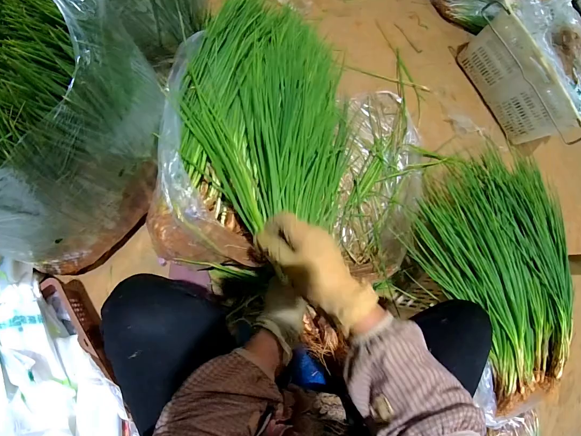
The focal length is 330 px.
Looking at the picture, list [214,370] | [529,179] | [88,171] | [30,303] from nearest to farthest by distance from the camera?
[214,370] < [88,171] < [30,303] < [529,179]

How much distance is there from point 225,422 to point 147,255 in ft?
1.696

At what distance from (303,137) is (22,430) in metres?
0.802

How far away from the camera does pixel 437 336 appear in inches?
16.91

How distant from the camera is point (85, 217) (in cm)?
47.9

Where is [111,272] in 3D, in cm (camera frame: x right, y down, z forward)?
(-41.3, 11.5, 67.8)

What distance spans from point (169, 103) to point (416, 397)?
22.49 inches

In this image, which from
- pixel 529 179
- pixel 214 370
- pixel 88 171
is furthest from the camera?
pixel 529 179

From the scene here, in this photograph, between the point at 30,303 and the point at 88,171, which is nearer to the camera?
the point at 88,171

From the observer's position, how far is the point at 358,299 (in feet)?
1.062

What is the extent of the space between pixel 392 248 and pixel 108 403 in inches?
28.68

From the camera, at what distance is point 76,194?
40.0 centimetres

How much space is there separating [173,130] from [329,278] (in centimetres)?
35.7

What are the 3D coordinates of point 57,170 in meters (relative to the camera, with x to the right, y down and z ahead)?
(-0.278, -0.069, 0.327)

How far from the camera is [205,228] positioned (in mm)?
536

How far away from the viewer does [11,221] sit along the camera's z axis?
0.334m

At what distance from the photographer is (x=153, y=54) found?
0.611 m

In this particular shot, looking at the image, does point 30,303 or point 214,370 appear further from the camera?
point 30,303

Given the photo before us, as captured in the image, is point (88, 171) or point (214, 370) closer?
point (214, 370)

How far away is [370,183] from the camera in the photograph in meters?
0.843

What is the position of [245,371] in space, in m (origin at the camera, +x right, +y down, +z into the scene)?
(-0.047, 0.166, 0.329)

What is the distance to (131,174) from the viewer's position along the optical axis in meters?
0.530

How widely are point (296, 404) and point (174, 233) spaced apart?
34.8 cm
